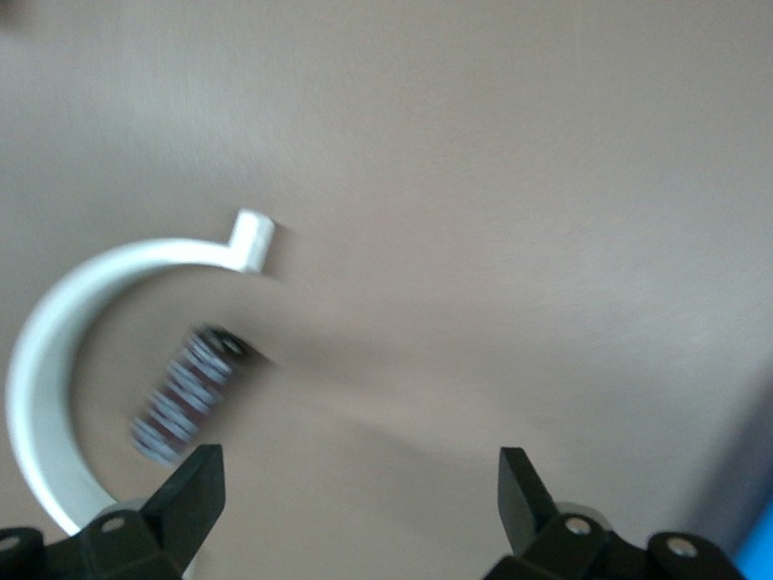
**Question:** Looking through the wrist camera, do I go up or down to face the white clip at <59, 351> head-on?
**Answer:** The answer is up.

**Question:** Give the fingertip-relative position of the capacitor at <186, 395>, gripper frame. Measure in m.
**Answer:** That's 0.081m to the left, 0.013m up and 0.046m forward.

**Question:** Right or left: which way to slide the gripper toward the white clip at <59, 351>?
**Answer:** It's left for the white clip at <59, 351>.

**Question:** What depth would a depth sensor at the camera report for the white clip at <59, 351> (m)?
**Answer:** Its depth is about 0.232m.

